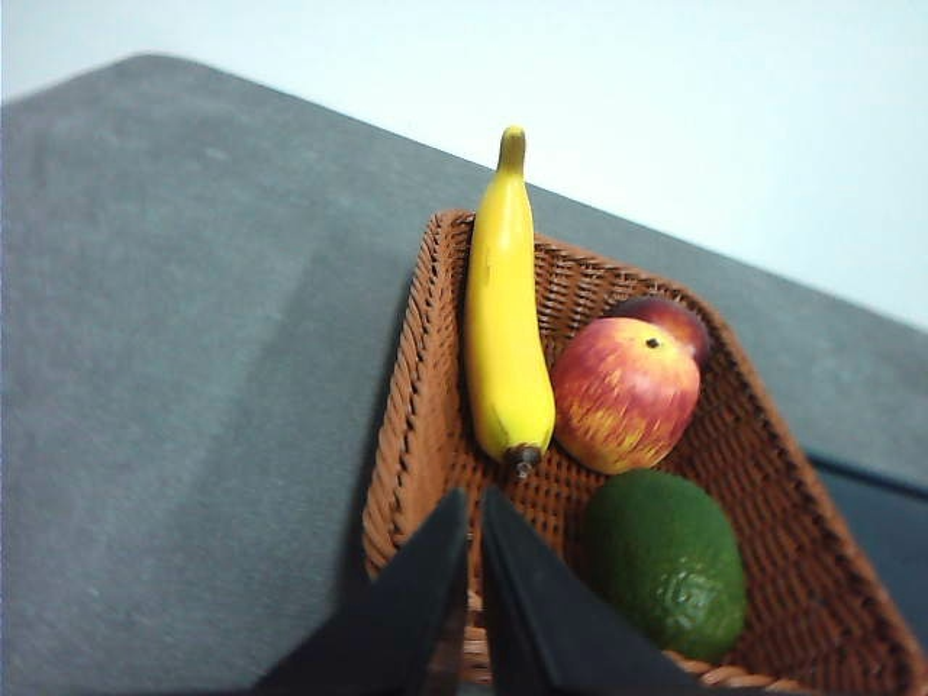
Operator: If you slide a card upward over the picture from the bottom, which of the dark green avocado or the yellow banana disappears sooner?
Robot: the dark green avocado
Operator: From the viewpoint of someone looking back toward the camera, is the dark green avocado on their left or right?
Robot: left
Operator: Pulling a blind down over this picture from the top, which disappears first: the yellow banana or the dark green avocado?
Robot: the yellow banana
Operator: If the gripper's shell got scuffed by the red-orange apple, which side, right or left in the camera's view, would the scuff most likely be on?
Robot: right
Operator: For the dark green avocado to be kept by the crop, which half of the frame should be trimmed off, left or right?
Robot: left
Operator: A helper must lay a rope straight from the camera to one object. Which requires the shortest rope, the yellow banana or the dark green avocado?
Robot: the dark green avocado
